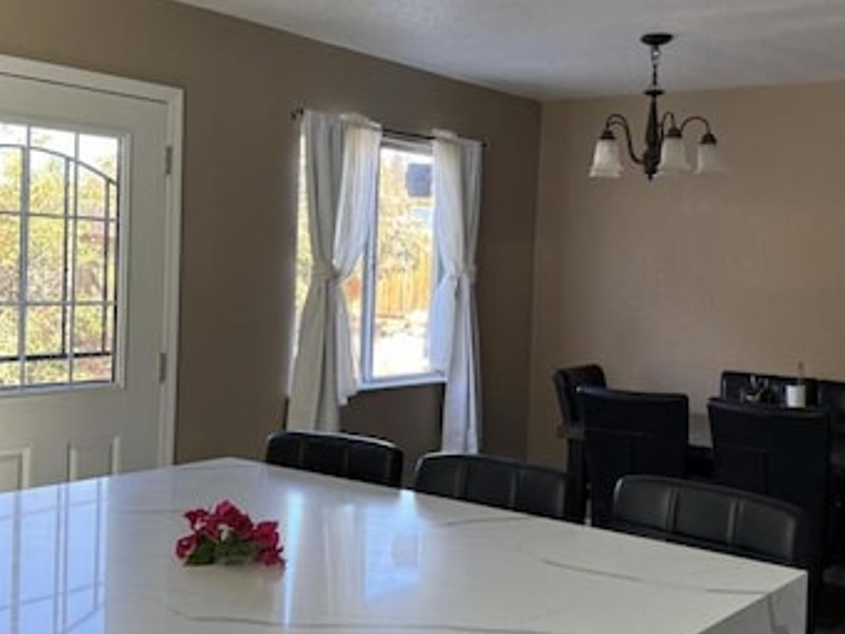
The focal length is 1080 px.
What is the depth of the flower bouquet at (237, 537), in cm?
192.0
